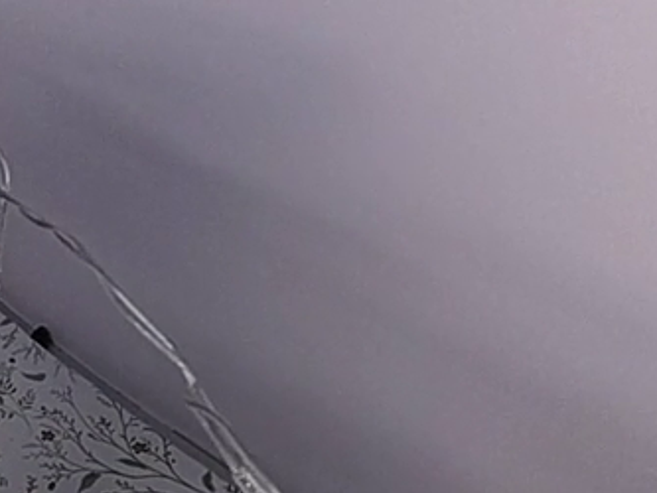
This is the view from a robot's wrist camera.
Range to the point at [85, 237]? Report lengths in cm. 65.8 cm
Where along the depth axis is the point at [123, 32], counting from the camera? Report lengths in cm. 55.5 cm
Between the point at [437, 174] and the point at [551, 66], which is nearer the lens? the point at [551, 66]
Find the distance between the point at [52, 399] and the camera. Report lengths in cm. 64.7 cm
